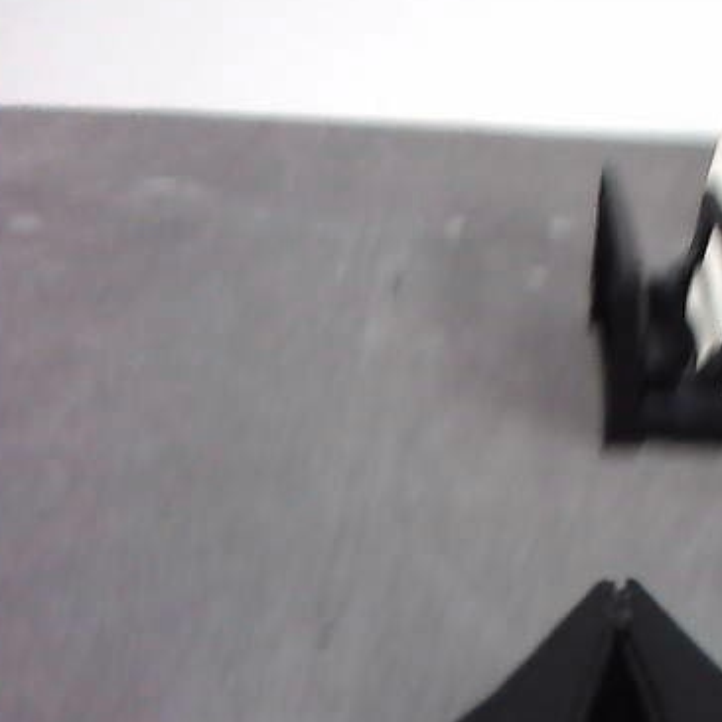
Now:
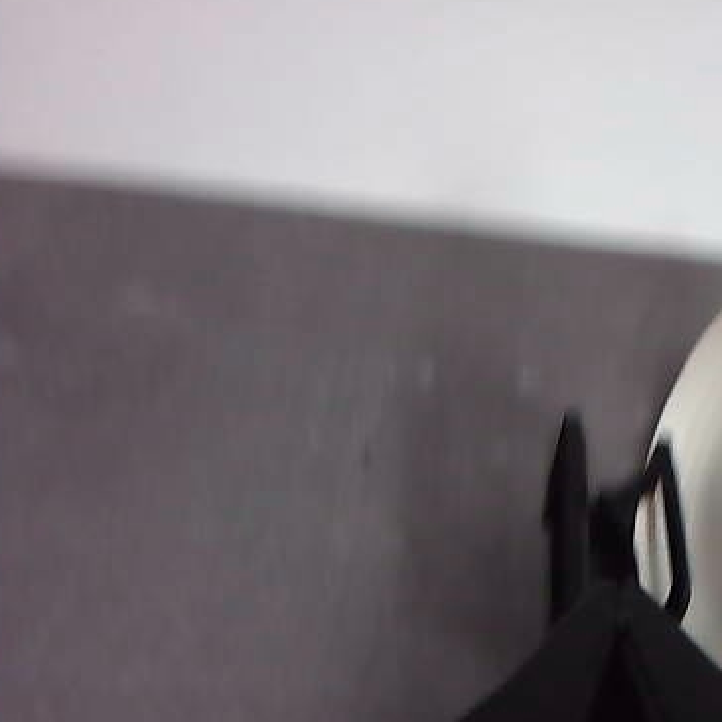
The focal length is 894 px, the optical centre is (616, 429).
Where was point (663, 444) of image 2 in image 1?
[715, 192]
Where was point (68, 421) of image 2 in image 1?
[85, 266]
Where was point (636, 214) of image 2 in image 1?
[656, 100]
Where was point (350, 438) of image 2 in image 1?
[377, 271]
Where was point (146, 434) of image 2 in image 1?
[166, 273]
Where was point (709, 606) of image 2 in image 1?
out of view
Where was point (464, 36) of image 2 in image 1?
out of view
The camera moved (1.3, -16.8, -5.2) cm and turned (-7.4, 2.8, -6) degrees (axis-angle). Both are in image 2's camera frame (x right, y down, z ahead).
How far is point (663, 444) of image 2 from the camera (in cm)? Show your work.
Same point in image 1: (715, 192)
Lens distortion: small
Without the rotation = (715, 192) rotated by (7.4, -2.8, 6) degrees = (706, 75)
Parallax in y = 75 - 444 = -369 px
Pixels from centre = 75 - 429 = -354 px
Depth = (focal length × move down - pixels from centre × move ahead) / parallax = (894 × (-16.8) - (-354) × (-5.2)) / (-369) = (-15019.2 - 1840.8) / (-369) = -16860 / (-369) = 45.7 cm
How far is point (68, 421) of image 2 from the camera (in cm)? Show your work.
Same point in image 1: (85, 266)
Lens distortion: small
Without the rotation = (85, 266) rotated by (7.4, -2.8, 6) degrees = (30, 74)
Parallax in y = 74 - 421 = -347 px
Pixels from centre = 74 - 429 = -355 px
Depth = (focal length × move down - pixels from centre × move ahead) / parallax = (894 × (-16.8) - (-355) × (-5.2)) / (-347) = (-15019.2 - 1846) / (-347) = -16865.2 / (-347) = 48.6 cm
